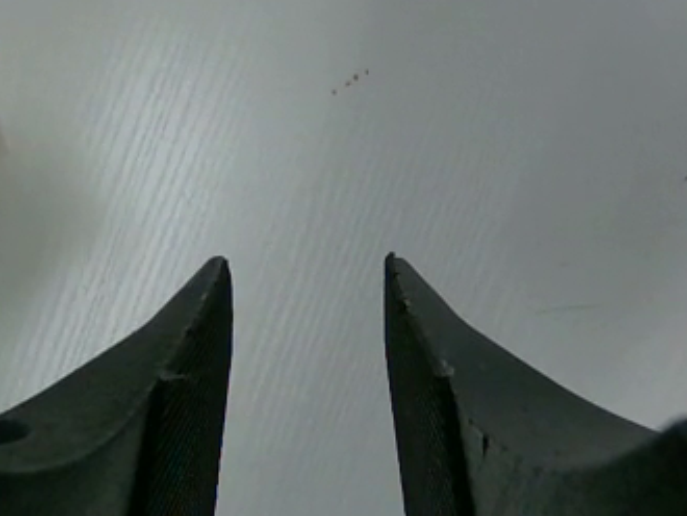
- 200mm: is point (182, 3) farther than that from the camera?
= yes
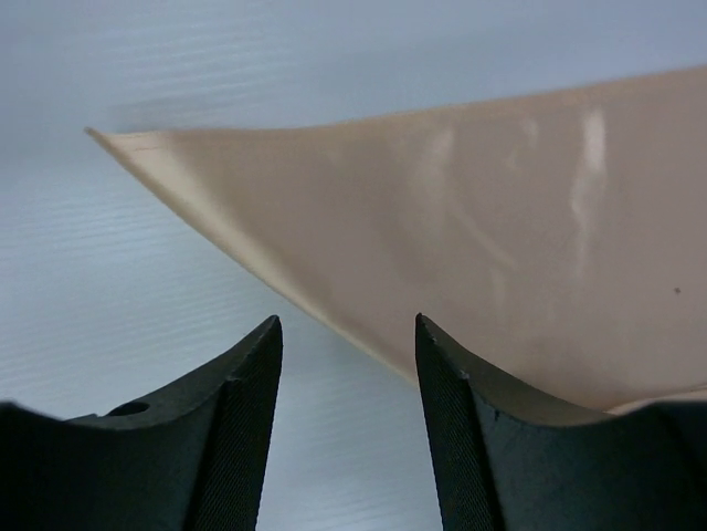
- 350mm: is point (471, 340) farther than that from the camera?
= no
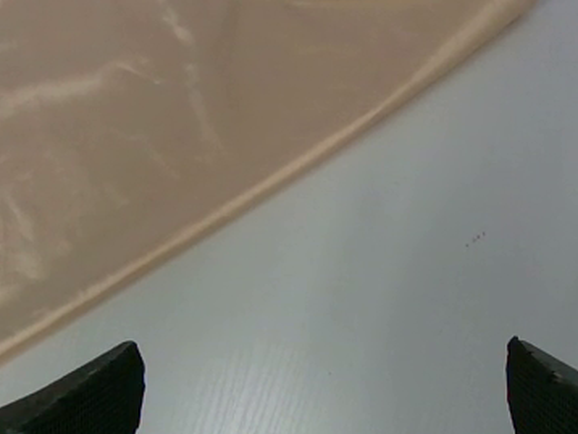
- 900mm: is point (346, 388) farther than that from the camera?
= no
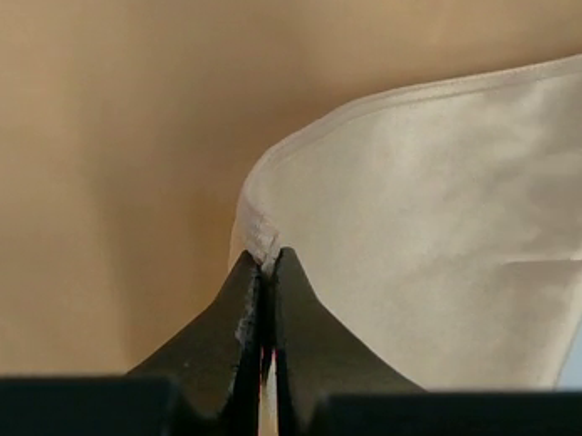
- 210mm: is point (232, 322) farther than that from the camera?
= no
